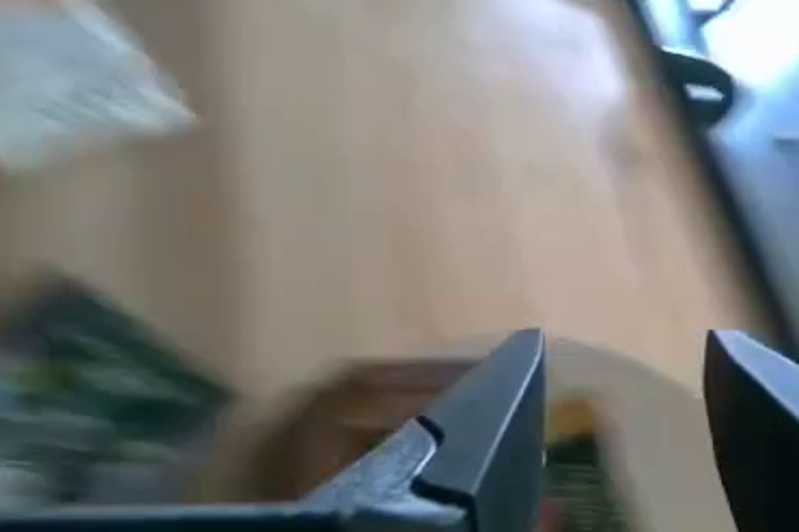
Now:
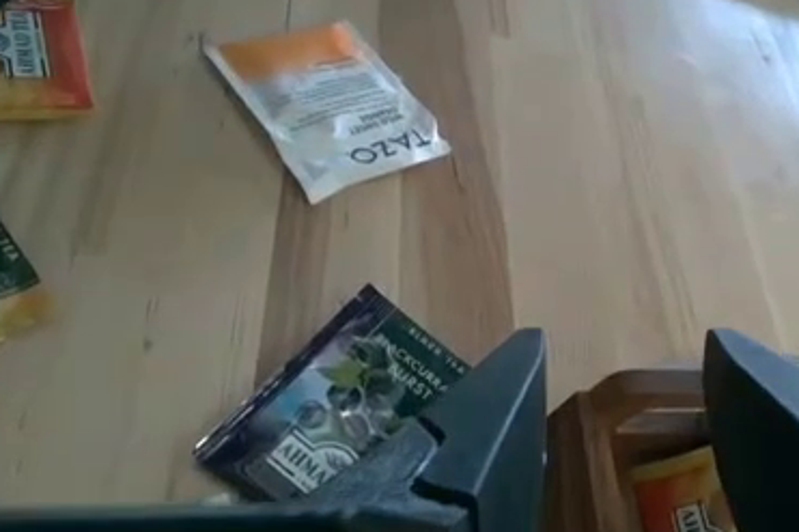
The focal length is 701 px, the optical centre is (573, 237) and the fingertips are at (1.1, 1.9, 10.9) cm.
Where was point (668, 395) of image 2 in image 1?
[408, 390]
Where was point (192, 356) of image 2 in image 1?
out of view
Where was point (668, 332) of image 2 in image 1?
[432, 323]
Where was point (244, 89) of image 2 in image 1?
out of view
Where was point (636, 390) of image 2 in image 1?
[372, 387]
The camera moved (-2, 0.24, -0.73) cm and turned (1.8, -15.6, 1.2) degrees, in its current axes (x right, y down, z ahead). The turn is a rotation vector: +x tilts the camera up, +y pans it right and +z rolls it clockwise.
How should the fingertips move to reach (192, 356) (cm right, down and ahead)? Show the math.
Match in image 1: out of view, so can't triangulate
Depth by eye ~ 20.9 cm
Right of the camera = (x - centre x) * depth / focal length = (192 - 573) * 20.9 / 701 = -11.4 cm
Down from the camera = (y - centre y) * depth / focal length = (356 - 237) * 20.9 / 701 = 3.5 cm
From the fingertips = (right, down, depth) - fingertips = (-11.4, 3.5, 20.9) - (1.1, 1.9, 10.9) = (-12.5, 1.6, 10.0) cm
If I closed now, would that point be between the fingertips? no
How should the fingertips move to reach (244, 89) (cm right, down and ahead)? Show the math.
Match in image 1: out of view, so can't triangulate
Depth by eye ~ 27.0 cm
Right of the camera ~ -12.8 cm
Down from the camera ~ -5.8 cm
From the fingertips = (right, down, depth) - fingertips = (-12.8, -5.8, 27.0) - (1.1, 1.9, 10.9) = (-13.9, -7.7, 16.1) cm
If I closed now, would that point be between the fingertips? no
